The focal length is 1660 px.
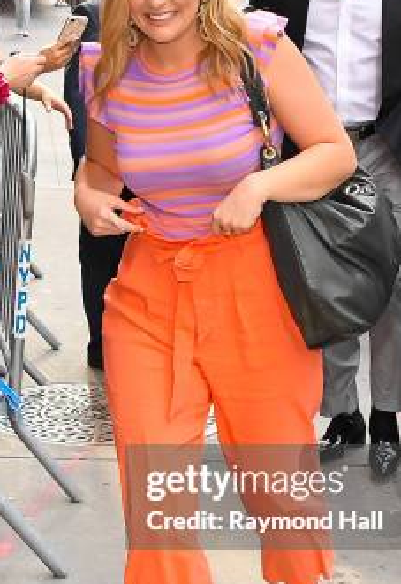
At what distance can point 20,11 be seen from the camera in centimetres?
3649

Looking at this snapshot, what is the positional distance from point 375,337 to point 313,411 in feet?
6.82

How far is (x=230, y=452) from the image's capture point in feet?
13.2

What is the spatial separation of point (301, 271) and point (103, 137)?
572 mm

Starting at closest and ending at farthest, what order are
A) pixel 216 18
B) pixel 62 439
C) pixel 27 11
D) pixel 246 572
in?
pixel 216 18
pixel 246 572
pixel 62 439
pixel 27 11

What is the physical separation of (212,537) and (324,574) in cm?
132

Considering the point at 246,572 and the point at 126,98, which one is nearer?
the point at 126,98

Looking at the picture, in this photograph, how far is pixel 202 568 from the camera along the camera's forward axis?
12.0ft

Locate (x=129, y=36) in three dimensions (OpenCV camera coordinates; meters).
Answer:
(-0.16, -0.58, 3.79)

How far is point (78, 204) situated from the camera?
3.94m

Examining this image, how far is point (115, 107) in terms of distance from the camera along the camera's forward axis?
150 inches

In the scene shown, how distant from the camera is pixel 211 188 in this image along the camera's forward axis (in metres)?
3.79

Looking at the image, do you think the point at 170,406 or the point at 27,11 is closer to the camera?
the point at 170,406

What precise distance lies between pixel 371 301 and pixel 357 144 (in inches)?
79.8

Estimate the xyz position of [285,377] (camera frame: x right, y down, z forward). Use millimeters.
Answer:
(197, 199, 3871)

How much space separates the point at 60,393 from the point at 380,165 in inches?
75.7

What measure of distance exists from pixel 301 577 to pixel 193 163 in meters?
1.08

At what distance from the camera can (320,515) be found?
408 centimetres

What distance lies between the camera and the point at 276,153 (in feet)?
12.6

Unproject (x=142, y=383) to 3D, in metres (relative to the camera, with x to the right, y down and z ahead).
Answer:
(-0.13, 0.20, 3.74)

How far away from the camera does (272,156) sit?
381 centimetres

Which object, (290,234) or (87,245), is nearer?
(290,234)

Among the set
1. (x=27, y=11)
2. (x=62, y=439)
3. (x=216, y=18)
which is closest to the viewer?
(x=216, y=18)
